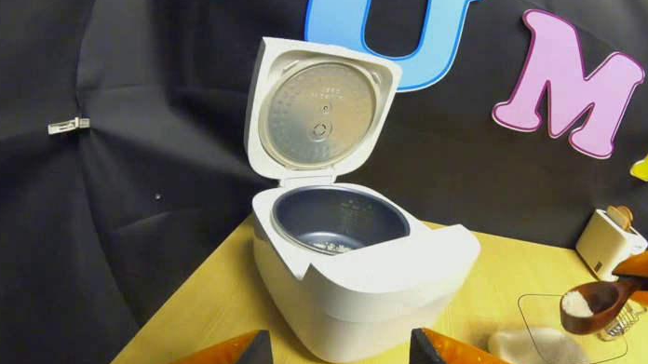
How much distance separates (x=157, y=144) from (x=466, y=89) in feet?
2.244

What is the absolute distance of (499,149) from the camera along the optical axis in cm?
55.8

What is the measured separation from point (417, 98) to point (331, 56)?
22.1 centimetres

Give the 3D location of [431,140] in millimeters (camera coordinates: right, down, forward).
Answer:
(219, -101, 581)

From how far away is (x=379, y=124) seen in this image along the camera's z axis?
51.8cm

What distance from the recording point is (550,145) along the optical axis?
518 millimetres

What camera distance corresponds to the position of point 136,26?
1.567 ft

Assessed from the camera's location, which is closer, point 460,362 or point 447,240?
point 460,362

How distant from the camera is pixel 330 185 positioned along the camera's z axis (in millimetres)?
522

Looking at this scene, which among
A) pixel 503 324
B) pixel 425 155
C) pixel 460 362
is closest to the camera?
pixel 460 362

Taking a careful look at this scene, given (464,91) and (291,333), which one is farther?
(464,91)

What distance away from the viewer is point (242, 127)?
0.635 m

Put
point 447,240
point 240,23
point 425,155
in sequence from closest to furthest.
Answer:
point 447,240 < point 240,23 < point 425,155

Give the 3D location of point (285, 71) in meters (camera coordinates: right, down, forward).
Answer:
(-0.055, -0.175, 0.388)

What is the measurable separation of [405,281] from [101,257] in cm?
67.7

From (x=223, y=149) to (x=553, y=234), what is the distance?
3.018 ft

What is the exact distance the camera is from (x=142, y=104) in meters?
0.574

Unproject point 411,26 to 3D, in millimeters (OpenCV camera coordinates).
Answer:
(153, -326, 461)

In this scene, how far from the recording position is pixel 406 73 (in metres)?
0.511

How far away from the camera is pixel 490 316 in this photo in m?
0.428

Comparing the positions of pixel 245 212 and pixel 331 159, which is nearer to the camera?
pixel 331 159

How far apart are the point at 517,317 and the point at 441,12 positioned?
2.163ft

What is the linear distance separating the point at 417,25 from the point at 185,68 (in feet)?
1.598
